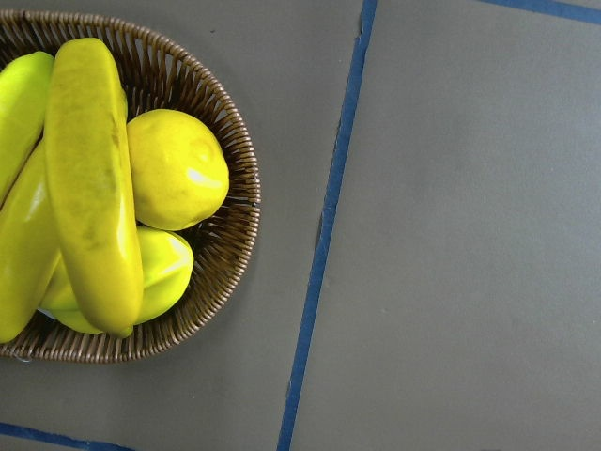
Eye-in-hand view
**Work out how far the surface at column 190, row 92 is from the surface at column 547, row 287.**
0.30 meters

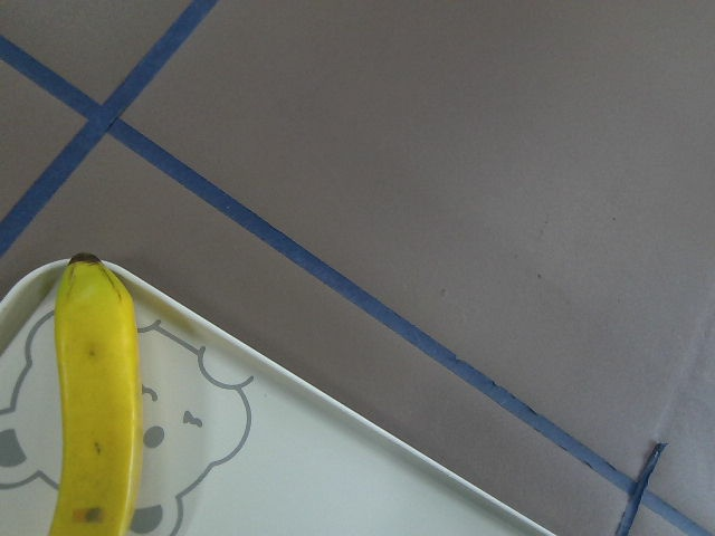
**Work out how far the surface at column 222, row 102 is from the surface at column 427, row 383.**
0.20 meters

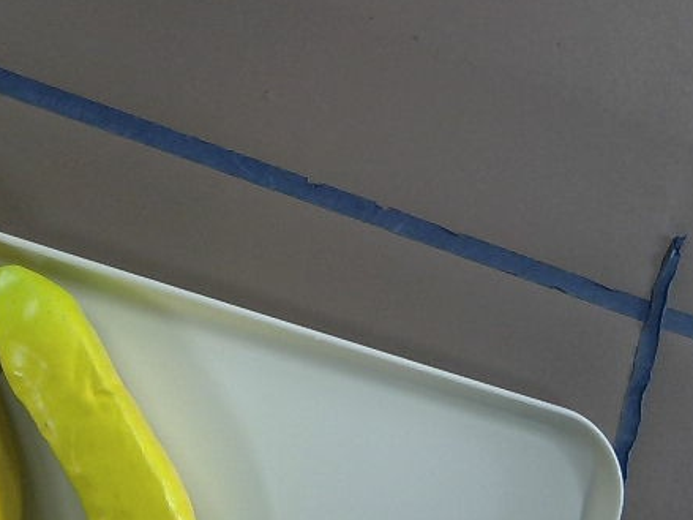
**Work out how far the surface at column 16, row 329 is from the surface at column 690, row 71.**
0.31 meters

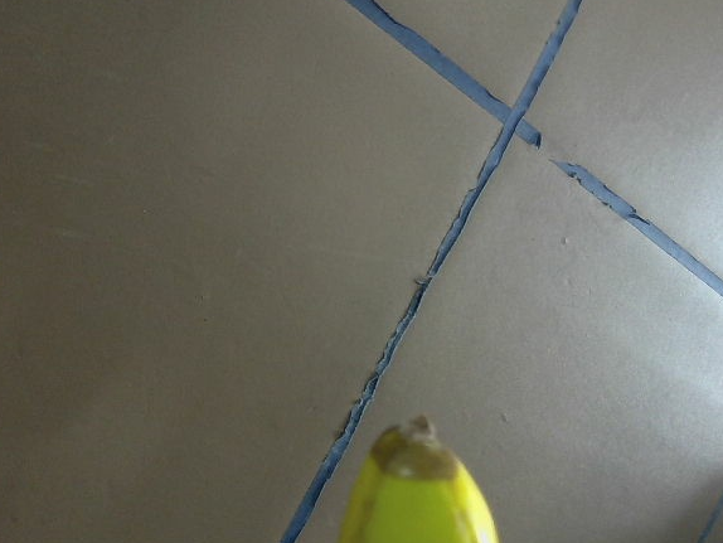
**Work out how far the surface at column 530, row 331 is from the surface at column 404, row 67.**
0.19 meters

